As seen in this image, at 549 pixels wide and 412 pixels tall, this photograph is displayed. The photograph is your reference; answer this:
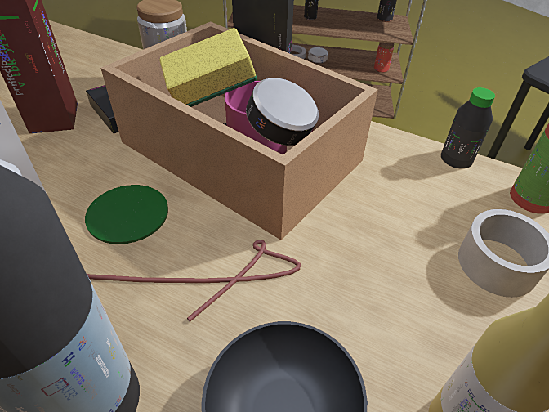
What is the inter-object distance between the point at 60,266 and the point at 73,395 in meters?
0.110

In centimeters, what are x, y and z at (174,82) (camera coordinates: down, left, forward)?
(-15.5, 12.6, 55.1)

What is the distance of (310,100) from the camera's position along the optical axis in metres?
0.530

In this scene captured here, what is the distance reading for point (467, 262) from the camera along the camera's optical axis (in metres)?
0.490

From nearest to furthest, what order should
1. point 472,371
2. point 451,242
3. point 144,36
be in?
point 472,371, point 451,242, point 144,36

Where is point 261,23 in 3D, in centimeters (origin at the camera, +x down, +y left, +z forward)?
(-27.3, 1.8, 64.6)

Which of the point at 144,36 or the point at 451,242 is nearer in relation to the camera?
the point at 451,242

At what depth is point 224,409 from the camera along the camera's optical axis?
377 mm

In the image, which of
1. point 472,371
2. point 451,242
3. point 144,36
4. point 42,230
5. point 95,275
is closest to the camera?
point 42,230

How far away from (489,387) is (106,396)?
0.276 metres

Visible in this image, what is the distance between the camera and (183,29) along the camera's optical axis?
684 mm

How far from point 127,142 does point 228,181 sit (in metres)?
0.207

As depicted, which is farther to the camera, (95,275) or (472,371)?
(95,275)

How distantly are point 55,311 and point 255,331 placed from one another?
0.197 m

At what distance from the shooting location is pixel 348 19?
176.8 cm

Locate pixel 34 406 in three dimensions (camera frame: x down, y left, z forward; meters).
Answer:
(0.129, 0.153, 0.285)

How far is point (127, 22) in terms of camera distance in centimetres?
246.2

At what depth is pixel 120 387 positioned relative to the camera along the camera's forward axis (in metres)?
0.348

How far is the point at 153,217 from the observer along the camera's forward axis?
0.545 meters

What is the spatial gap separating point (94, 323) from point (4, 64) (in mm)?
459

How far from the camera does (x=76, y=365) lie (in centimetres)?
28.3

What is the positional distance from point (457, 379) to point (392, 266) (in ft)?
0.622

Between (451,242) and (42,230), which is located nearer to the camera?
(42,230)
